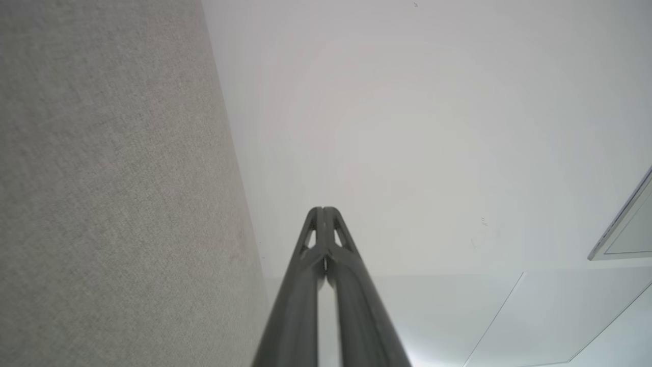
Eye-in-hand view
| point (402, 24) z distance from camera | 46.3cm. |
| distance camera to point (521, 20) | 44.2cm. |
| sensor-to-point (353, 136) distance | 58.3cm. |
| camera range gap point (215, 16) over point (212, 315) | 17.1cm. |
| dist point (405, 64) to point (353, 136) | 18.0cm. |
| more distant of point (268, 147) / point (405, 64) | Point (268, 147). |
| point (215, 16) distance from point (212, 315) | 50.5cm. |
